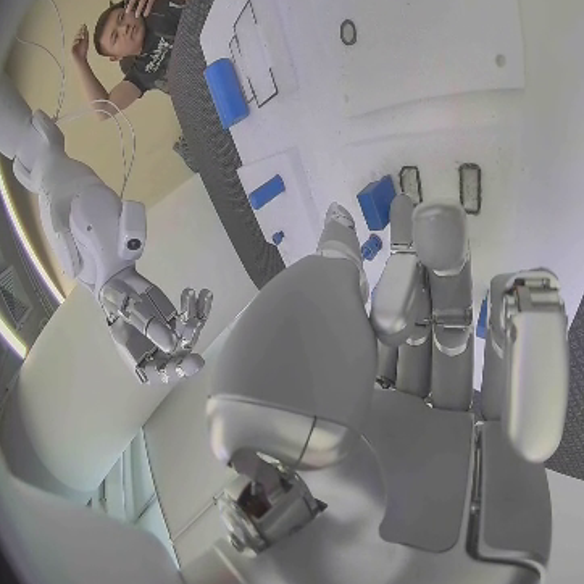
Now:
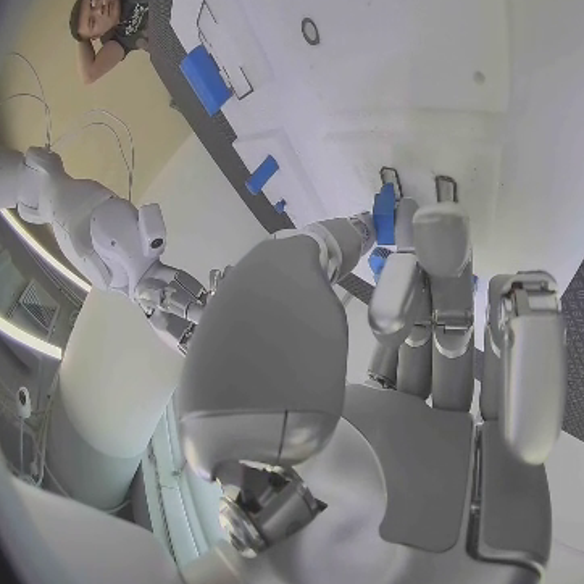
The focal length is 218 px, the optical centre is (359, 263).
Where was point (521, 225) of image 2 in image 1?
[541, 210]
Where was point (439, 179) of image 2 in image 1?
[463, 168]
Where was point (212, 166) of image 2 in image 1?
[206, 213]
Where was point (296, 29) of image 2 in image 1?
[334, 32]
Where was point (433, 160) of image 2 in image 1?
[455, 151]
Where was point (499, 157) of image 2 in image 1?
[518, 137]
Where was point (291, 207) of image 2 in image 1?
[290, 236]
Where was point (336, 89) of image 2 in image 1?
[364, 87]
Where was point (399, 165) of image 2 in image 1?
[420, 162]
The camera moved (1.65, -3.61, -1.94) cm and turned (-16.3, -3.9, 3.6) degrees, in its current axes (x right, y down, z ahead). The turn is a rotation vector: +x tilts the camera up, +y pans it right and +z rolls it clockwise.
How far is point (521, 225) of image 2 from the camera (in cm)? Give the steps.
Same point in image 1: (541, 210)
Lens distortion: too large to triangulate
Depth ~ 9.2 cm
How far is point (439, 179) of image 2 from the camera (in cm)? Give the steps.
Same point in image 1: (463, 168)
Lens distortion: too large to triangulate
Depth ~ 10.3 cm
